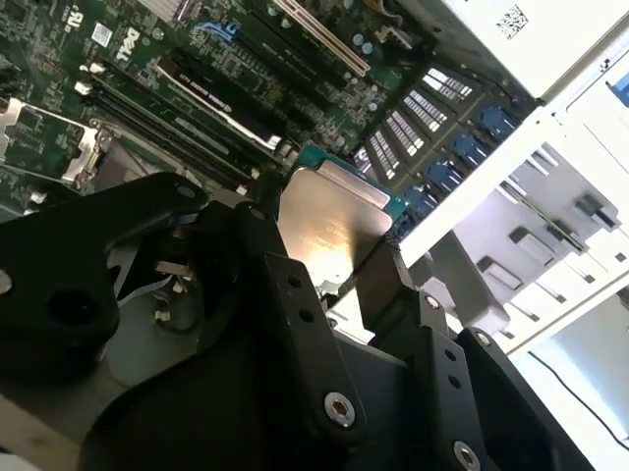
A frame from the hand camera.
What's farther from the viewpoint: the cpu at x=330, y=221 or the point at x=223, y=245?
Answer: cpu at x=330, y=221
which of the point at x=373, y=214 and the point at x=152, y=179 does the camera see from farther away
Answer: point at x=373, y=214
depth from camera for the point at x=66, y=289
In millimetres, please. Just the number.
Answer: 63
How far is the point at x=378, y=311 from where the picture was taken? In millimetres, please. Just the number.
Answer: 133
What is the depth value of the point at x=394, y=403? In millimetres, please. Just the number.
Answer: 78
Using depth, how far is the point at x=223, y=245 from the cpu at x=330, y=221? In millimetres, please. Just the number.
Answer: 47
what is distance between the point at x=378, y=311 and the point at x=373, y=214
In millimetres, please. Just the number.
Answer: 36
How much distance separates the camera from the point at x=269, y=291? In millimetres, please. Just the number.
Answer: 81
